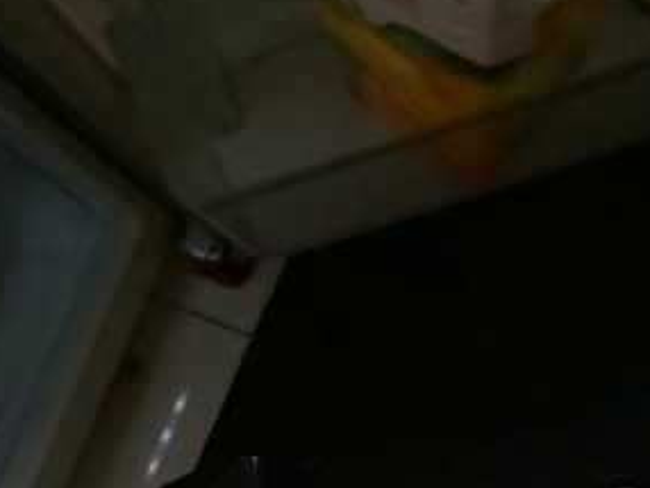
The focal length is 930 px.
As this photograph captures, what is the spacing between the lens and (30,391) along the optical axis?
1.801 feet

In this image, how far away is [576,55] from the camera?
260 mm

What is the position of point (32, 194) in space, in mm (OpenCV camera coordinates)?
(-149, -24, 511)

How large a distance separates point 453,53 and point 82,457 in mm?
461

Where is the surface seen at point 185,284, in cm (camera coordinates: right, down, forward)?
(-9.1, 2.8, 63.4)

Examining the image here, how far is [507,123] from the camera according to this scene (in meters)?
0.274

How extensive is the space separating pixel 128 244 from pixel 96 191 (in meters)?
0.052

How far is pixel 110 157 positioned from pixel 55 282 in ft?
0.301

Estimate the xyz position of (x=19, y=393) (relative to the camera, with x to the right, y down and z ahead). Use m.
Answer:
(-0.169, 0.085, 0.541)

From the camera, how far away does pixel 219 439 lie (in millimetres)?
606

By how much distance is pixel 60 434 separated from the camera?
560 millimetres

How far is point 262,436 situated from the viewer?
23.72 inches

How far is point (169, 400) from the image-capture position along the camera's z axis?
2.025 feet

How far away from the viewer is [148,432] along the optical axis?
2.014ft

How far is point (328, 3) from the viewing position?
9.55 inches

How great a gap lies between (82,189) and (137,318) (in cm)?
13.5
